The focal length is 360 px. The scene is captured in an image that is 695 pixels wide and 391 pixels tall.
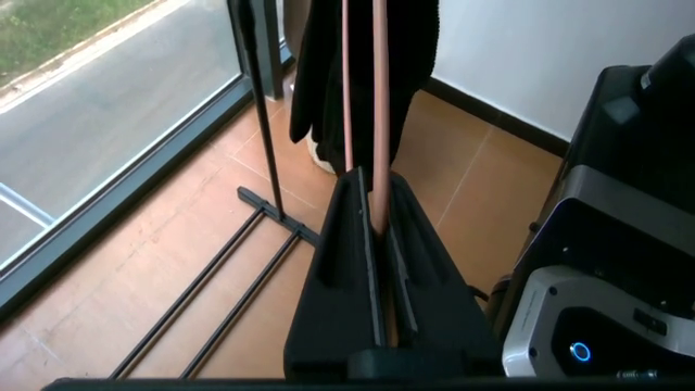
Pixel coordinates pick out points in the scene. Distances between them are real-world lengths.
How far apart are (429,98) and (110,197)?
4.219 feet

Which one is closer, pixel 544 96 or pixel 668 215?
pixel 668 215

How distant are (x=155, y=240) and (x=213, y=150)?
0.391 metres

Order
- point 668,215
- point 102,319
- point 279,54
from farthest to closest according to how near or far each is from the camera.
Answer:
point 279,54 → point 102,319 → point 668,215

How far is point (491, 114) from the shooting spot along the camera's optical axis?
4.815ft

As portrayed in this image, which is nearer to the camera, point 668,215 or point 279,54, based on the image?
point 668,215

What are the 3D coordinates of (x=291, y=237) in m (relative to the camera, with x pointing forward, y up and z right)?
(1.180, -0.138, -0.176)

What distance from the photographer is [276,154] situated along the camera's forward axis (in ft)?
4.501

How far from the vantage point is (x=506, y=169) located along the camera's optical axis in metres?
1.387

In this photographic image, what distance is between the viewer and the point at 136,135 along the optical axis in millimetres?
1239

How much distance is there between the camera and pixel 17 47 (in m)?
0.841

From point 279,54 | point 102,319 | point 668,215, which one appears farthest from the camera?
point 279,54

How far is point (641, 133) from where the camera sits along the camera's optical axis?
1.297 ft

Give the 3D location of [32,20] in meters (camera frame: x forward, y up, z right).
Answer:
(0.835, 0.417, -0.741)

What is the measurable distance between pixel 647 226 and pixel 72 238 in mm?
1384

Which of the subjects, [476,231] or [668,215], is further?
[476,231]

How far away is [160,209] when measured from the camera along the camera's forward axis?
47.43 inches

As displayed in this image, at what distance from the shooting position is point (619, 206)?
0.370 metres

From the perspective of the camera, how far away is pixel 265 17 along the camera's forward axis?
4.149ft

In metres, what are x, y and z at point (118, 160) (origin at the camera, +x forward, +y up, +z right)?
(1.233, 0.125, -0.791)

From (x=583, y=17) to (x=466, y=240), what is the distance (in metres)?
0.767

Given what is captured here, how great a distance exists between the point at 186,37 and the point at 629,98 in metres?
1.249

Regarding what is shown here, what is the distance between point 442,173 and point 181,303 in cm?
99.7
